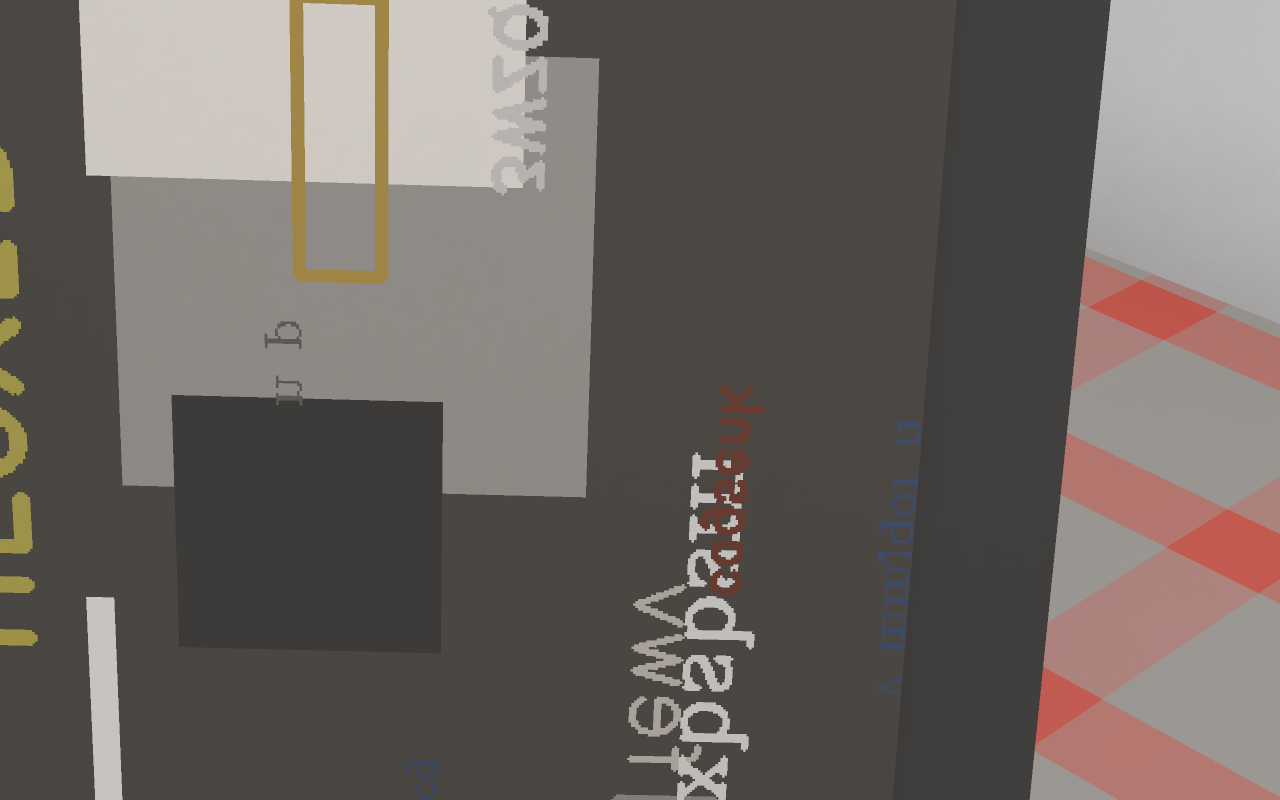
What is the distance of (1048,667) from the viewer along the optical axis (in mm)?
323

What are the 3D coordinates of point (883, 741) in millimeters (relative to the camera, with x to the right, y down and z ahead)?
(16, 22, 160)

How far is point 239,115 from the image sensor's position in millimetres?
145

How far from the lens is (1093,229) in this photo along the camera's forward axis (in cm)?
42.9

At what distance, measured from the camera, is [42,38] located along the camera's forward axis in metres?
0.143

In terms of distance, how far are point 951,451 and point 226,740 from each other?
4.9 cm

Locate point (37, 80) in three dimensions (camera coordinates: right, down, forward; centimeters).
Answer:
(-3.5, -1.8, 14.4)

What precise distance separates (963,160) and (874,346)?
12 mm

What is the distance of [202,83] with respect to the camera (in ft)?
0.474

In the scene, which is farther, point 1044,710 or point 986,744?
point 1044,710

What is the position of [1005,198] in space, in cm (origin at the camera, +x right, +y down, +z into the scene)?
(2.2, -1.2, 14.8)

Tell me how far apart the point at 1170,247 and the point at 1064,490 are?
75mm

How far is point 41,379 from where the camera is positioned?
0.150 metres

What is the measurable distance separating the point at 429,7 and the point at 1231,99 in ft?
0.920

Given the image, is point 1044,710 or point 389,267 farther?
point 1044,710

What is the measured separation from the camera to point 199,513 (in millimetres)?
154

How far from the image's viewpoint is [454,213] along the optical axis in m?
0.147

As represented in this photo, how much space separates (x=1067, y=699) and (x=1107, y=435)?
0.069 m

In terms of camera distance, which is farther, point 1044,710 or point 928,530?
point 1044,710

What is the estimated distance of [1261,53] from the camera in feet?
1.293
